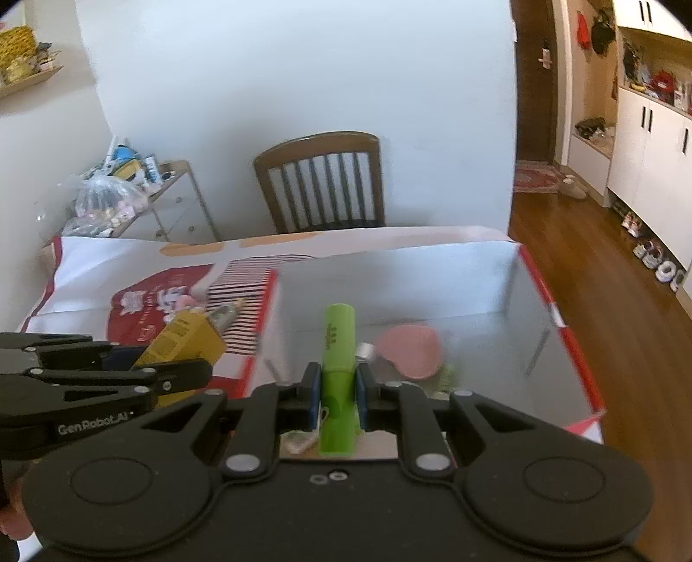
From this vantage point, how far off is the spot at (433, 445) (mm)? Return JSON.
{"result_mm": 62}
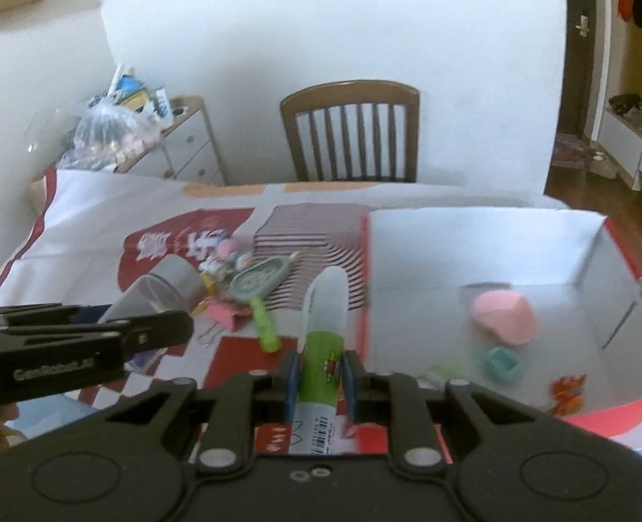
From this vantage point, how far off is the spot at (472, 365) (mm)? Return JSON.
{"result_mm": 309}
